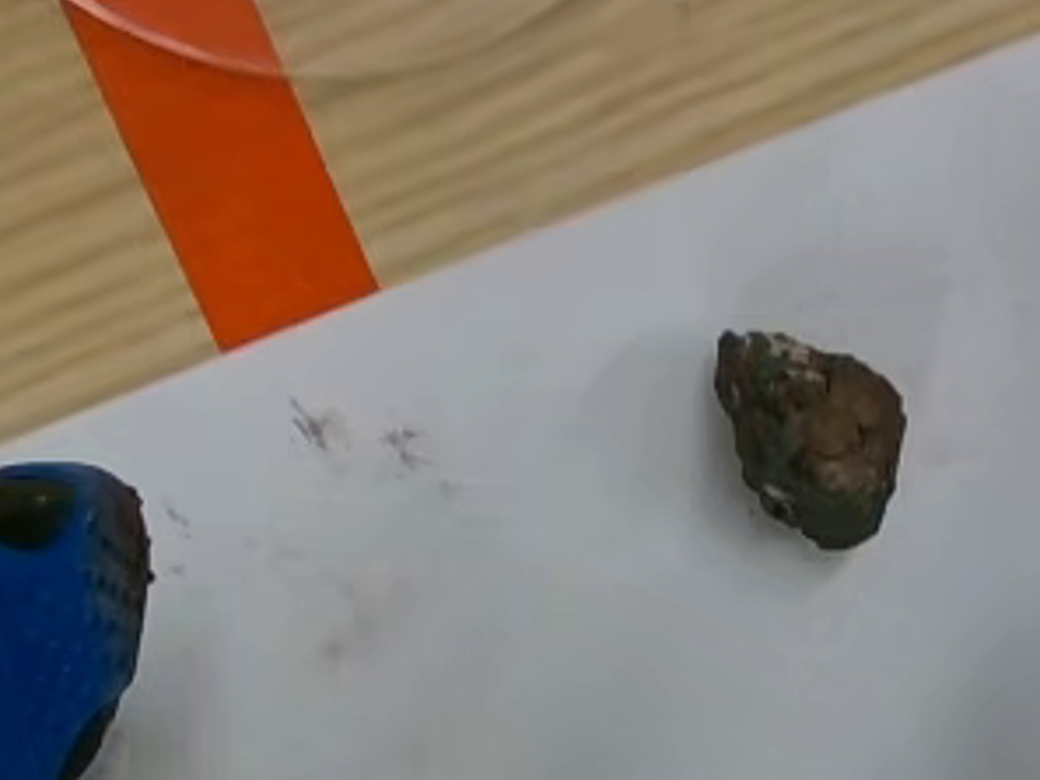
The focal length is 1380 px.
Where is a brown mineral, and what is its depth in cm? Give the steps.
Location: (814, 438)
Opposite edges: (787, 525), (818, 346)
Size in the image = √((818 − 787)² + (525 − 346)²) = 182 px
Real size ≈ 2.1 cm
Depth = focal length × real size / size in the image = 1380 × 2.1 / 182 = 15.9 cm
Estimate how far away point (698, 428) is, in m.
0.167
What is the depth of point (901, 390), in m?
0.169
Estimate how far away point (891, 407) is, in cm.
15.2
